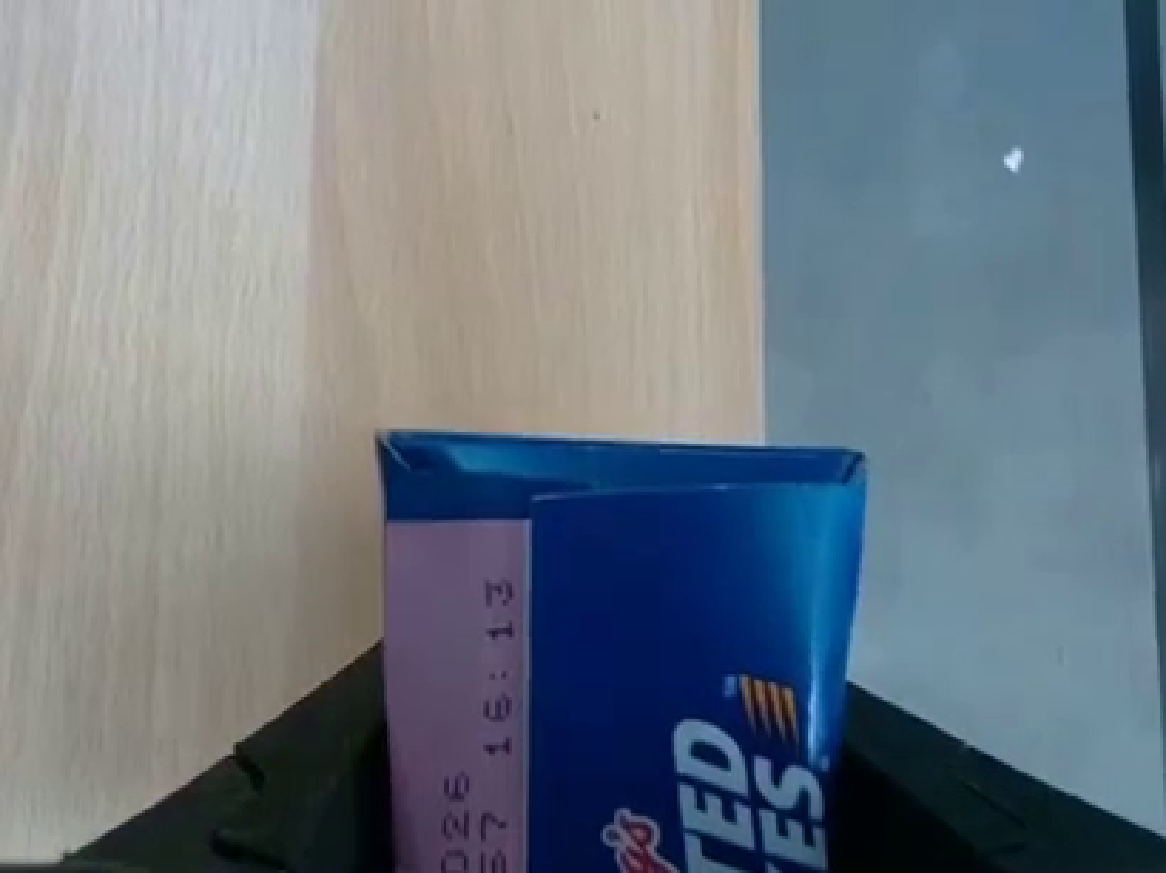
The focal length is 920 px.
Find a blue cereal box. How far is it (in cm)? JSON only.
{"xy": [661, 715], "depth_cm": 7.1}
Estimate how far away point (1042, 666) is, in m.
1.411
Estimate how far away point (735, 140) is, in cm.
22.1
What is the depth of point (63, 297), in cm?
18.2
